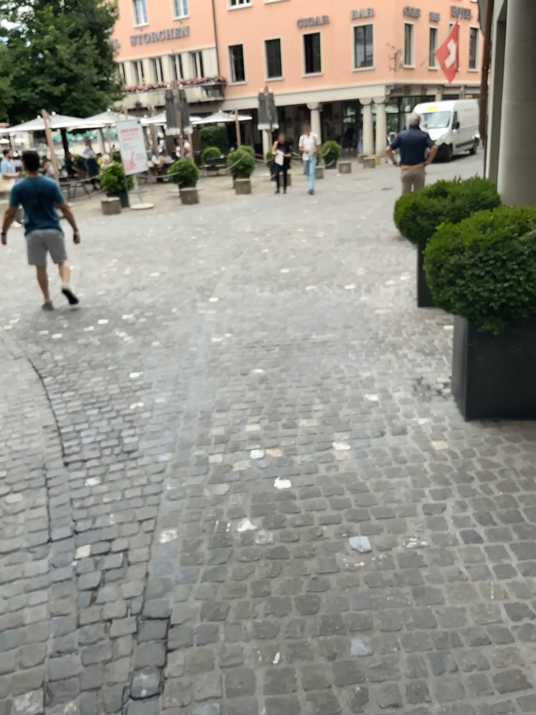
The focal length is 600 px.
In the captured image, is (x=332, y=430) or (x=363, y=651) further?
(x=332, y=430)

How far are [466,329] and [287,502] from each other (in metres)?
1.37

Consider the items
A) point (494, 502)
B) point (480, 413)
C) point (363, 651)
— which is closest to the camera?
point (363, 651)

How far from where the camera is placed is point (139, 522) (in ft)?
9.02

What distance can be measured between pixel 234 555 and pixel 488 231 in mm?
2089

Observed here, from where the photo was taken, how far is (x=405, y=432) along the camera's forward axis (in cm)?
337

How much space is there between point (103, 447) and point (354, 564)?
1.77 m

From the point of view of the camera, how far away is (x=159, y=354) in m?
4.98

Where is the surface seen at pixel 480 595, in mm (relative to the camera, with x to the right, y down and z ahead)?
(759, 872, 2131)

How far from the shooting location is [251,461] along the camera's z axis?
10.6 feet

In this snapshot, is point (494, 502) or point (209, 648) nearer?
point (209, 648)

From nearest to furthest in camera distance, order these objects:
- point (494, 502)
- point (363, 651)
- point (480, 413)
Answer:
point (363, 651), point (494, 502), point (480, 413)

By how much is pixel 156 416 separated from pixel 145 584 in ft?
5.28

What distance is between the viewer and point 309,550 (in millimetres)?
2455

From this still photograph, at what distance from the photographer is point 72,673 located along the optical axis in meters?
1.96

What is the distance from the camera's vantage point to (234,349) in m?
4.97

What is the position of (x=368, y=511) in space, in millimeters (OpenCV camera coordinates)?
(455, 723, 2682)

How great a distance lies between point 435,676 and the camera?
182cm

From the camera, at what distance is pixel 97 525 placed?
2756 millimetres

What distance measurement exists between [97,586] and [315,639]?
90cm

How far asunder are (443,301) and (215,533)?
1.72 metres

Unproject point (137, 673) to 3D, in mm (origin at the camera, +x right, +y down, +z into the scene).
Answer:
(-419, 1043, 1932)

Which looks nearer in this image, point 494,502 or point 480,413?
point 494,502
